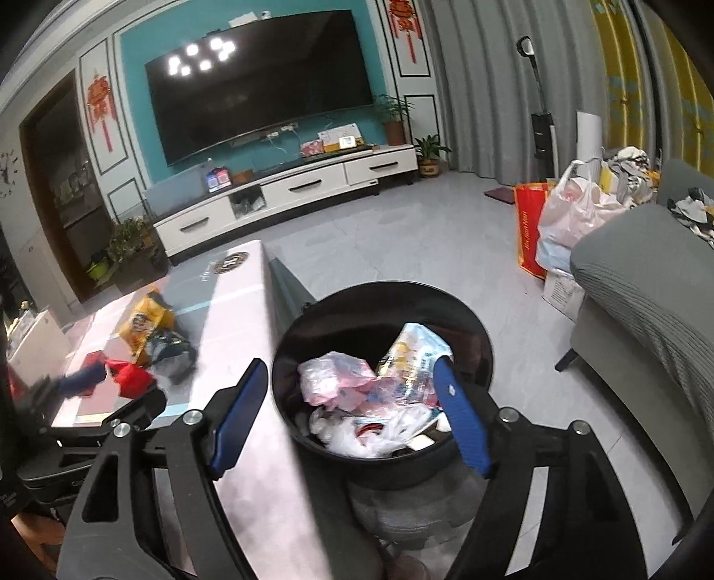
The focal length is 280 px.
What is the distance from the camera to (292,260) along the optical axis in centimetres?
142.0

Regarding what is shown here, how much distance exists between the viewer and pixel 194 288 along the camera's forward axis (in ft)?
1.52

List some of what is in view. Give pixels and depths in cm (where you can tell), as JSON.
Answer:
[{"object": "light blue packet", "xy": [415, 353], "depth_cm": 32.4}, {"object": "grey sofa", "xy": [646, 285]}, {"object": "white TV cabinet", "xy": [286, 196], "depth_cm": 181.1}, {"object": "pink bag", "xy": [335, 380], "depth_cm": 27.8}, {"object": "black round trash bin", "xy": [473, 321], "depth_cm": 26.6}]

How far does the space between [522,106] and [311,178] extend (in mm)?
1635

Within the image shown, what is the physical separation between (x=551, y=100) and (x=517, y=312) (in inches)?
56.71

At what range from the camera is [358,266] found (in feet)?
4.06

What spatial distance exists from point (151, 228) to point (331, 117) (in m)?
1.64

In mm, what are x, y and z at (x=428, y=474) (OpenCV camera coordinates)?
(86, 217, 260)

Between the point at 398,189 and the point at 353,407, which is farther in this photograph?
the point at 398,189

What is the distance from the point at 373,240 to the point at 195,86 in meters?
1.77

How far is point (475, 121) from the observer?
1851mm

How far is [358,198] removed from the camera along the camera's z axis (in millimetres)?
2038

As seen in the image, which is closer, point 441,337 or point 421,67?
point 441,337

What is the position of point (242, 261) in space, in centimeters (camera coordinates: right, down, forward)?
(-22.1, -5.5, 51.2)

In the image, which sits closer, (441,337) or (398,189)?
(441,337)

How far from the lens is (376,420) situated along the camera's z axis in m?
0.28

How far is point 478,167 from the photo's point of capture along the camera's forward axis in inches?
81.95

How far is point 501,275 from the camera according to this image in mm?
979
